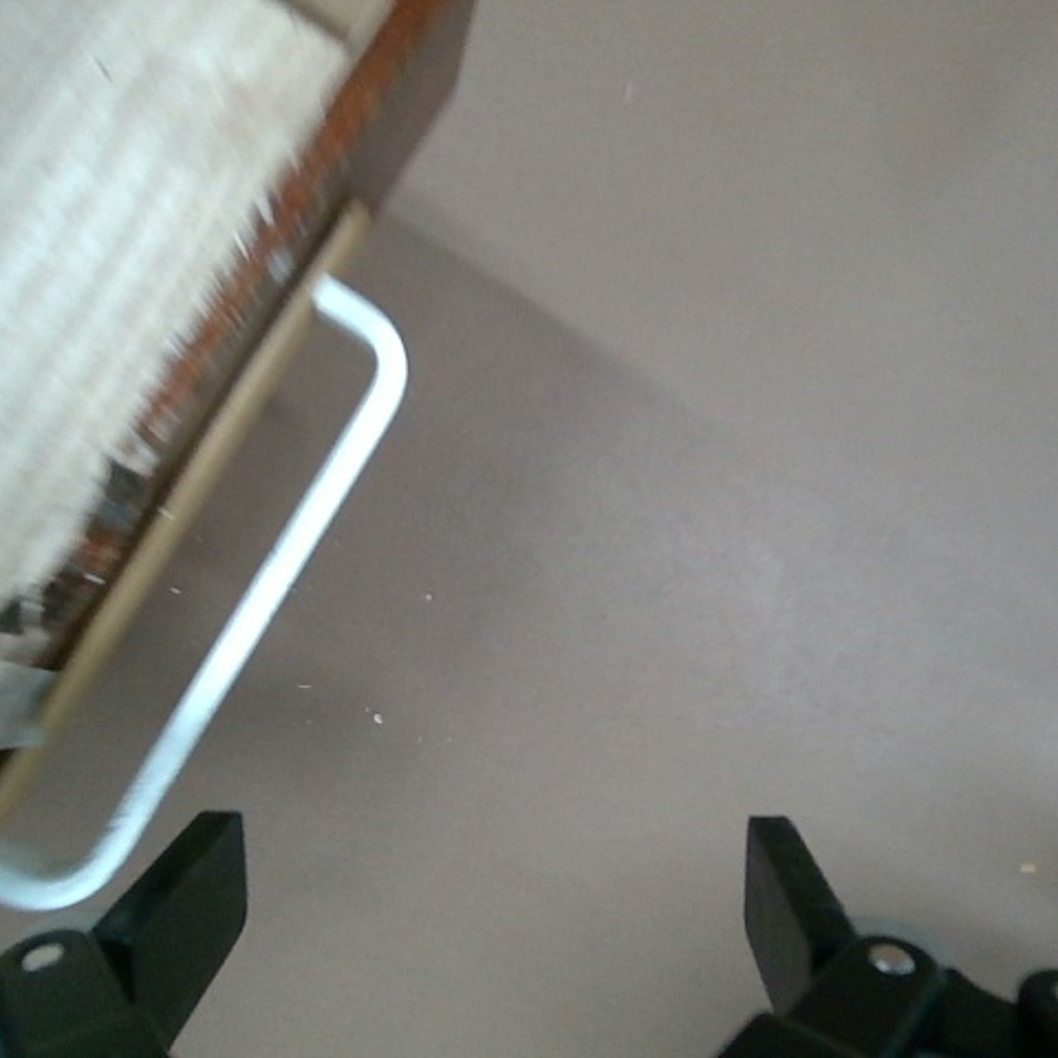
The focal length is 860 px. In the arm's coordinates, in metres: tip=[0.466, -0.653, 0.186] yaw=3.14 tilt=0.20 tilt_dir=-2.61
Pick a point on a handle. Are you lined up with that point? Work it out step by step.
Handle: at (5, 871)
Going straight down, the gripper lands at: (445, 694)
Offset right in the image: about -0.103 m
Offset up in the image: about -0.008 m
Image right, in the arm's axes = (cos(yaw), sin(yaw)) = (cos(3.14), sin(3.14)) = (-1.000, 0.002)
Image up, in the arm's axes = (-sin(yaw), cos(yaw)) = (-0.002, -1.000)
Move = offset right * image right + offset up * image up = -0.103 * (-1.000, 0.002) + (-0.008) * (-0.002, -1.000) = (0.103, 0.008) m
Goal = tip + move = (0.466, -0.653) + (0.103, 0.008) = (0.569, -0.645) m
Length of the move = sqrt(0.103^2 + 0.008^2) = 0.103 m
Lined up (within 0.02 m)? 0.103 >= 0.02, so no
